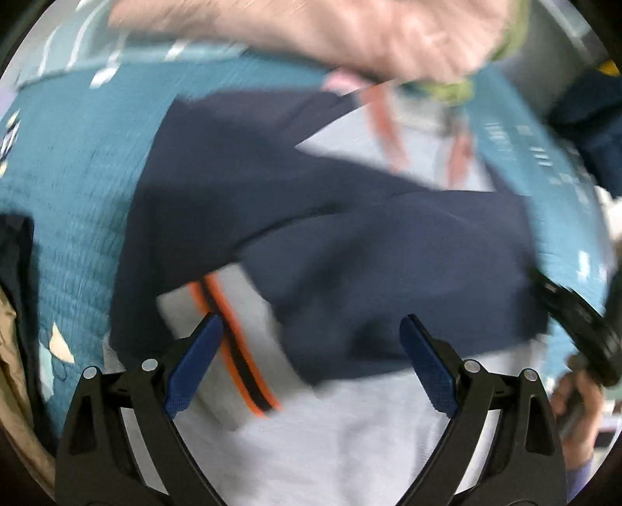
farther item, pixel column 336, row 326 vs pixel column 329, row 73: pixel column 329, row 73
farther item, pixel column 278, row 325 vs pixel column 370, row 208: pixel column 370, row 208
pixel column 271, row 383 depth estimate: 11 cm
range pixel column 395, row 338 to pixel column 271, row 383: 8 cm
